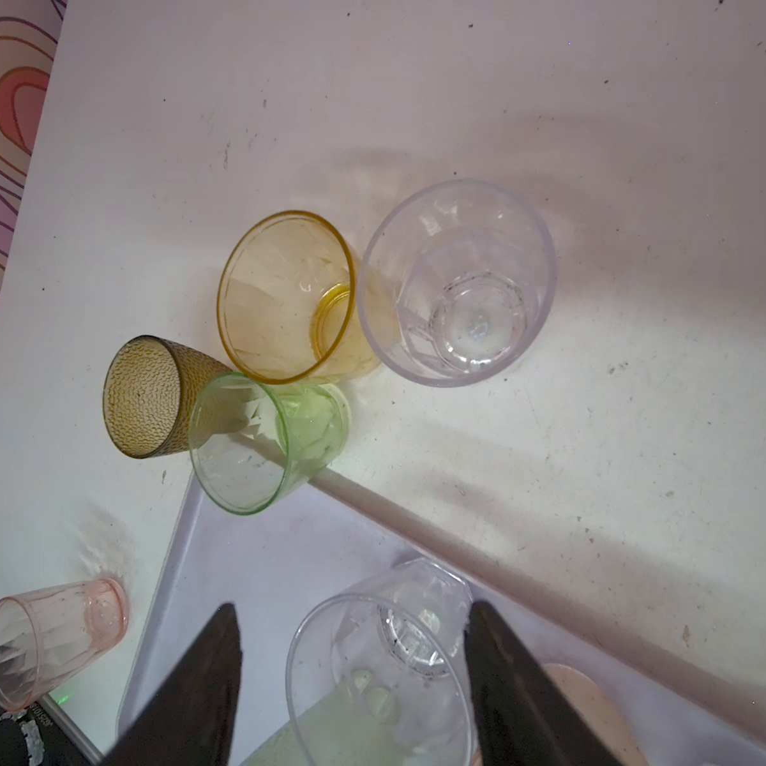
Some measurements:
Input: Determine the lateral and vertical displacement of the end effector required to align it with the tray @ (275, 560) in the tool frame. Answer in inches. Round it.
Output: To line the gripper up with the tray @ (275, 560) in its own frame, it should move 2 inches to the left and 6 inches down.
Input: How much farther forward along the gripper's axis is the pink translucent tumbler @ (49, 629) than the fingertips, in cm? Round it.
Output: Approximately 15 centimetres.
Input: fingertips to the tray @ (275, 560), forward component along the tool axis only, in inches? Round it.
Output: I'd say 6 inches.
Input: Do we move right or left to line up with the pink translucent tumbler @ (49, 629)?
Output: Confirmed: left.
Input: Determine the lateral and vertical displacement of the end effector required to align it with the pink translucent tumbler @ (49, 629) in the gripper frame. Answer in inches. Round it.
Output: Move the gripper 9 inches to the left and 8 inches down.
